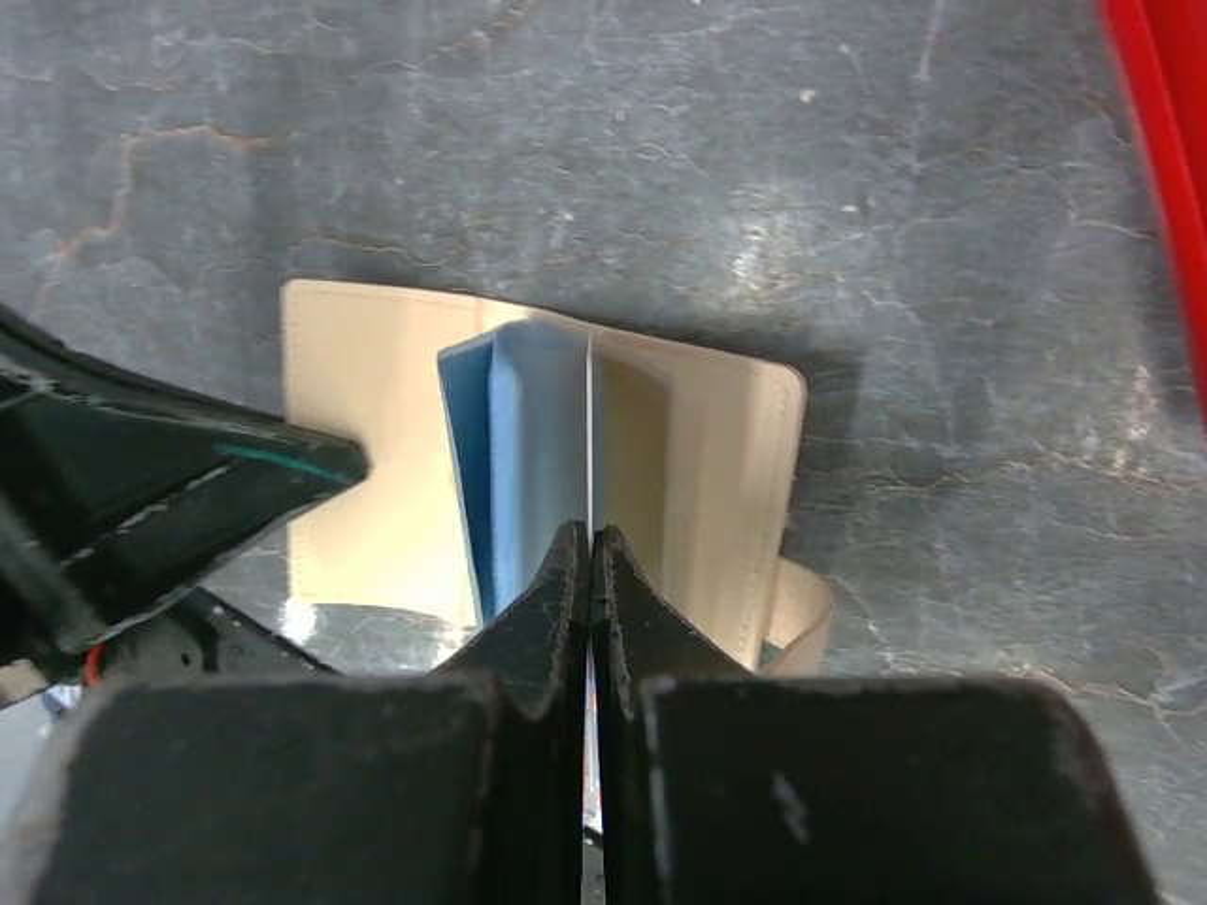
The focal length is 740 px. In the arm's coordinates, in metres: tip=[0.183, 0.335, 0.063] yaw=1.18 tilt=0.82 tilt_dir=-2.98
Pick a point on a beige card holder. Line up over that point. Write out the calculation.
Beige card holder: pixel (702, 423)
Going straight down, the gripper lands at: (667, 497)
Error right in the image ~ 0.006 m
Error up in the image ~ 0.019 m
Image right, in the arm's axes = (cos(yaw), sin(yaw)) = (cos(1.18), sin(1.18)) = (0.381, 0.925)
Image up, in the arm's axes = (-sin(yaw), cos(yaw)) = (-0.925, 0.381)
Move = error right * image right + error up * image up = 0.006 * (0.381, 0.925) + 0.019 * (-0.925, 0.381) = (-0.015, 0.013) m
New position = tip + move = (0.183, 0.335) + (-0.015, 0.013) = (0.168, 0.348) m
Distance to move = sqrt((-0.015)**2 + 0.013**2) = 0.01985 m
Lined up already (within 0.02 m)? 0.01985 < 0.02, so yes
